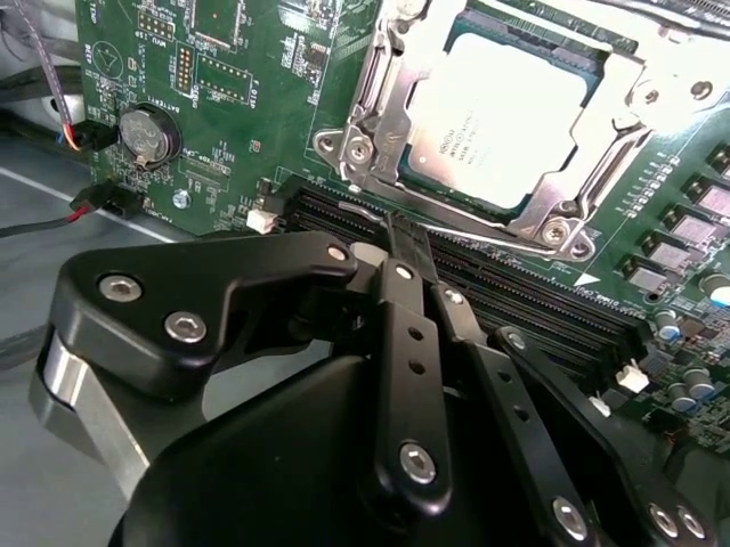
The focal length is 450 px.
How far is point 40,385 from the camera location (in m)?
0.077

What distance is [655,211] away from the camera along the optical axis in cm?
14.0

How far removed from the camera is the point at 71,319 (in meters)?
0.069

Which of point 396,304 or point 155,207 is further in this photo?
point 155,207

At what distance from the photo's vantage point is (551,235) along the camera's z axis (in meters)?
0.147

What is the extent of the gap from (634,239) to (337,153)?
4.06 inches

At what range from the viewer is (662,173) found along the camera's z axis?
0.133 m

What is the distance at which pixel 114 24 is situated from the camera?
0.497 feet

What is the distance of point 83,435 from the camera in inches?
2.99

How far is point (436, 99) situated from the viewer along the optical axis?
0.131 m

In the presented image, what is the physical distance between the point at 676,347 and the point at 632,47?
0.109 metres

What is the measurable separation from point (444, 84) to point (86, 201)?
137mm

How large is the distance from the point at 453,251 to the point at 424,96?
55 millimetres

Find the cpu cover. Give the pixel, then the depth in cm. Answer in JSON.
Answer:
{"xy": [383, 131], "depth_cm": 14.1}

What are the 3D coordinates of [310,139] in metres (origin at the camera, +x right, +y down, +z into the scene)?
(-0.018, -0.046, 0.157)

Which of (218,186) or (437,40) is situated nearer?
(437,40)

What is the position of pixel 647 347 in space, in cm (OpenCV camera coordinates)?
(9.5, 2.6, 15.0)

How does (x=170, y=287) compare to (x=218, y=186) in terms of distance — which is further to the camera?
(x=218, y=186)
